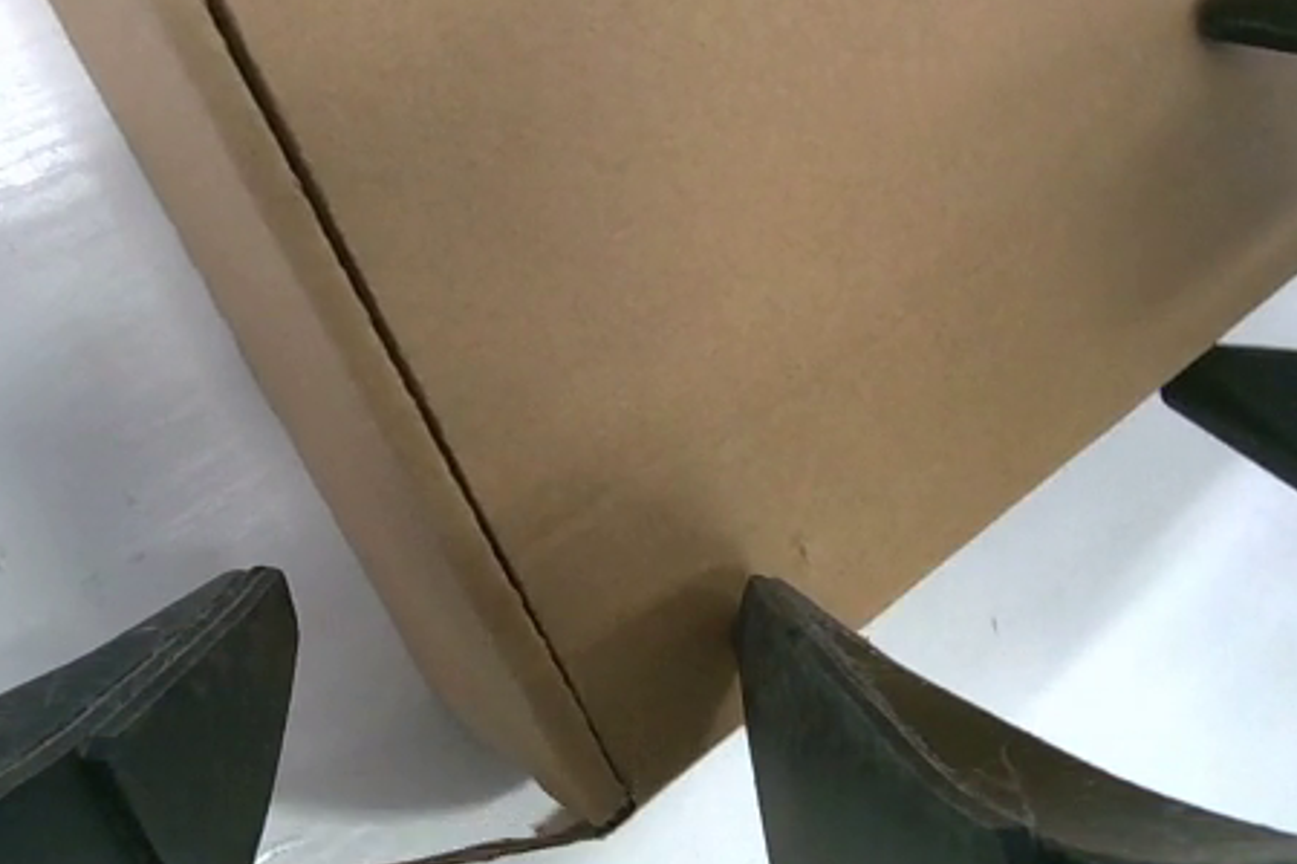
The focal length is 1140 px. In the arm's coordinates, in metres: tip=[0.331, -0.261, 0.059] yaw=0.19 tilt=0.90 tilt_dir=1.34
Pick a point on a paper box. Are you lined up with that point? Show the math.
Paper box: pixel (824, 140)
Going straight down, the gripper lands at: (503, 581)
Error right in the picture ≈ 0.039 m
Error up in the picture ≈ 0.058 m
Picture right, in the arm's axes = (cos(yaw), sin(yaw)) = (cos(0.19), sin(0.19)) = (0.982, 0.189)
Picture up, in the arm's axes = (-sin(yaw), cos(yaw)) = (-0.189, 0.982)
Move = error right × picture right + error up × picture up = 0.039 × (0.982, 0.189) + 0.058 × (-0.189, 0.982) = (0.027, 0.064) m
New position = tip + move = (0.331, -0.261) + (0.027, 0.064) = (0.358, -0.197) m
Length of the move = √(0.027² + 0.064²) = 0.069 m
Lined up (within 0.02 m)? 0.069 ≥ 0.02, so no
